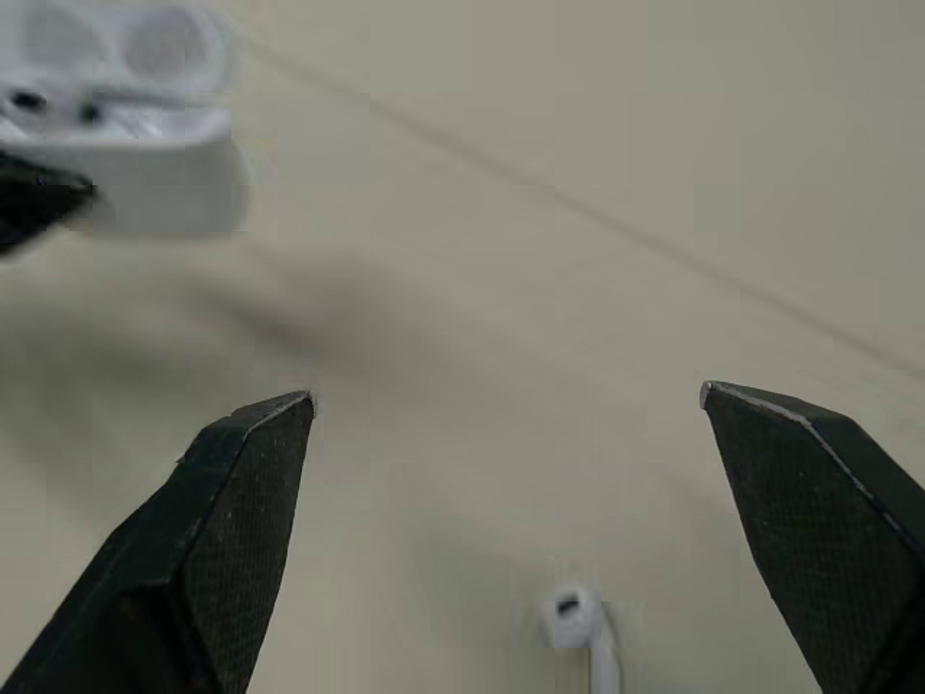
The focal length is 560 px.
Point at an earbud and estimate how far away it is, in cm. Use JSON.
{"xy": [575, 622], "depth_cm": 14.2}
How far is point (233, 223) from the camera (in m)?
0.152
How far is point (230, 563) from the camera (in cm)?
6.5
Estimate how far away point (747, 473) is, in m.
0.087
